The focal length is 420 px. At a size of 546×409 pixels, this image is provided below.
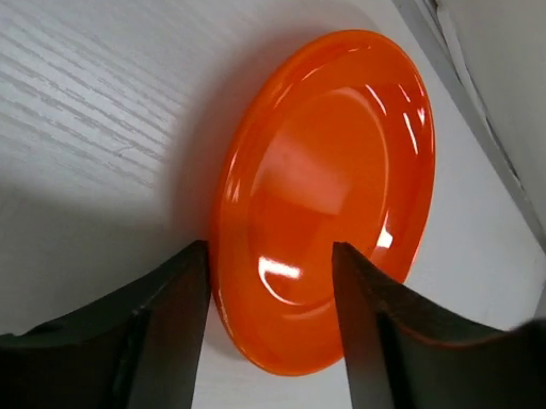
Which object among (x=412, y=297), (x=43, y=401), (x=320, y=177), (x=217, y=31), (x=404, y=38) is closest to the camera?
(x=43, y=401)

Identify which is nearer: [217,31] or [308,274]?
[217,31]

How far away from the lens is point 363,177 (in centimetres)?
19.9

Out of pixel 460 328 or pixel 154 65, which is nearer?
pixel 460 328

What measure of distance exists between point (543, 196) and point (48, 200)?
47.3 centimetres

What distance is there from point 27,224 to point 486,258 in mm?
388

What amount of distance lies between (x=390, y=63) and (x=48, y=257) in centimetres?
14.8

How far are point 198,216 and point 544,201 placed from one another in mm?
443

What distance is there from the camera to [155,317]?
0.289ft

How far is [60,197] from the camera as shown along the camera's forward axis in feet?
0.375

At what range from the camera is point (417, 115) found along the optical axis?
0.654 ft

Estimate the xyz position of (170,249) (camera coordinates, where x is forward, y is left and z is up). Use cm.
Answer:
(14.2, 3.5, -1.5)

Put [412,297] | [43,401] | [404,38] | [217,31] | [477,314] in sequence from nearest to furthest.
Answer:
[43,401] < [412,297] < [217,31] < [404,38] < [477,314]

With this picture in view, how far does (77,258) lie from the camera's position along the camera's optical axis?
0.121 m

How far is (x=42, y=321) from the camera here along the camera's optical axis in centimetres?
11.8

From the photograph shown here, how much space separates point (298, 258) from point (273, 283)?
0.052ft

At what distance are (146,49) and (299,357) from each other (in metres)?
0.138

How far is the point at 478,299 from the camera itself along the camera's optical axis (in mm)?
401

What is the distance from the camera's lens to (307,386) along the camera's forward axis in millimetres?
220

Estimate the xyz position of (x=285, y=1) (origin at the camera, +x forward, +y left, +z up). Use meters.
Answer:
(0.152, -0.005, 0.074)

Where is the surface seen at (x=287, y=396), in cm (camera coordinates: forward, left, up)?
(21.0, -0.7, -9.7)

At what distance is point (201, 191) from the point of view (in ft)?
0.477

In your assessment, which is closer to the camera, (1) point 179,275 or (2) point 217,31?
(1) point 179,275
